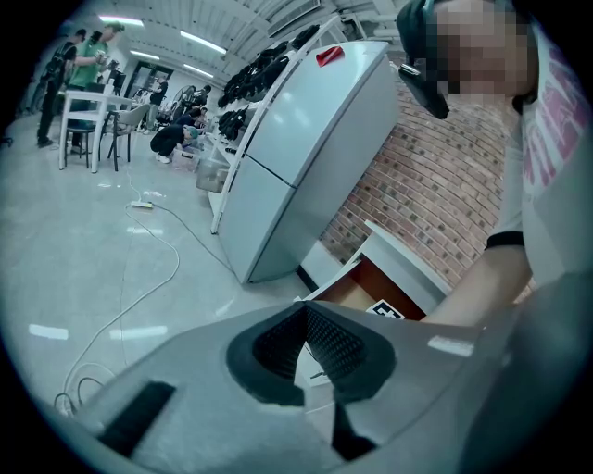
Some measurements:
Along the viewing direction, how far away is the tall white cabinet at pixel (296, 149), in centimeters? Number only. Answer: 54
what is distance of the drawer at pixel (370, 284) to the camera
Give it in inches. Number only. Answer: 18
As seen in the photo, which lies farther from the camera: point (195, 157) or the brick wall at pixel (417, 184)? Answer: point (195, 157)
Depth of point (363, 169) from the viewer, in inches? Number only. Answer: 34
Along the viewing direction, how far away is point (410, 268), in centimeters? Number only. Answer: 32
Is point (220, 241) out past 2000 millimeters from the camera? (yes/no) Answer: no
